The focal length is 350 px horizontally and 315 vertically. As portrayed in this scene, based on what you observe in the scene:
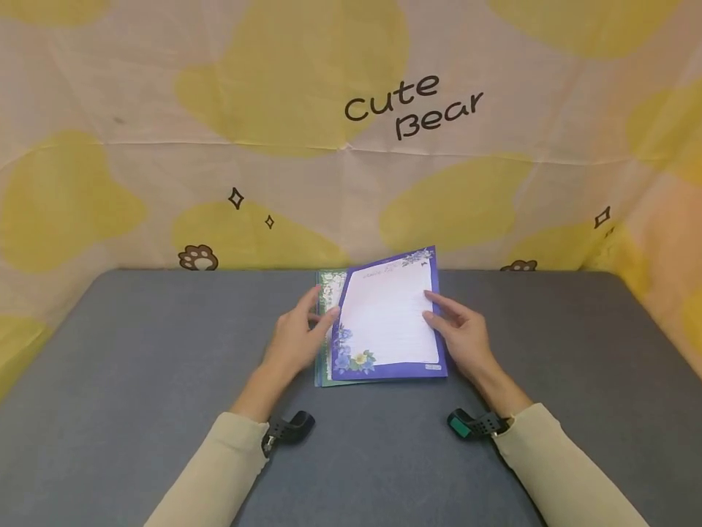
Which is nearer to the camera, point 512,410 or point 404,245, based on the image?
point 512,410

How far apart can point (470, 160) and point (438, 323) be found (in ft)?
0.895

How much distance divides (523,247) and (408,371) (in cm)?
34.3

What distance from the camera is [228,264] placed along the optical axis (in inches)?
27.13

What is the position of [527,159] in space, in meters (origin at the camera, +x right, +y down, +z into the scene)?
(0.260, -0.170, 0.505)

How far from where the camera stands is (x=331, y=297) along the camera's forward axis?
0.622 metres

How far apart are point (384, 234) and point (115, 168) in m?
0.446

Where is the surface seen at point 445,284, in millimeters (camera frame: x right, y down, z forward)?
(192, 47, 697)

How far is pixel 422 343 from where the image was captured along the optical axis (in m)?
0.504

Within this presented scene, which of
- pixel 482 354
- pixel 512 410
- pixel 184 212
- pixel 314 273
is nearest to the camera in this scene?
pixel 512 410

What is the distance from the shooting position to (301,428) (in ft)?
1.416

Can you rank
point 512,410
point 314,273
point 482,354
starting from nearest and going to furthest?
point 512,410 < point 482,354 < point 314,273

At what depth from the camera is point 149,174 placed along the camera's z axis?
54.8 cm

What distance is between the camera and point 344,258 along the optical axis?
2.191 feet

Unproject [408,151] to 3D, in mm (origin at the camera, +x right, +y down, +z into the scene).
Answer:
(85, -184, 510)

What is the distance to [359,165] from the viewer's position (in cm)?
53.3

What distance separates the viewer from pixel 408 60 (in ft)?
1.394

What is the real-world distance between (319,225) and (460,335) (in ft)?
1.018

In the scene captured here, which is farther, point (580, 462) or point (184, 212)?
point (184, 212)

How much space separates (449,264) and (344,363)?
0.992 feet

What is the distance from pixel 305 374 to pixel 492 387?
26.0 centimetres

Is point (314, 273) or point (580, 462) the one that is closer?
point (580, 462)

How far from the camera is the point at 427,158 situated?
516mm
